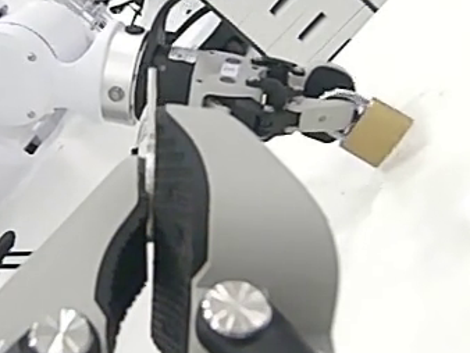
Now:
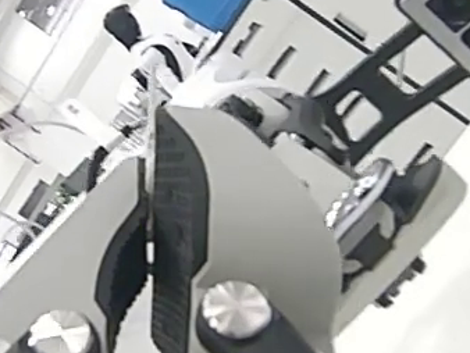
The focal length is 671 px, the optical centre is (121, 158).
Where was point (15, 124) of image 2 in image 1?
out of view
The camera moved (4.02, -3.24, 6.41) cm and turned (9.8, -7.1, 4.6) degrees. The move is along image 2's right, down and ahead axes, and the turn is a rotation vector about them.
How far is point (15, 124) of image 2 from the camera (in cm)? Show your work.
Match in image 1: out of view, so can't triangulate
Depth: about 593.9 cm
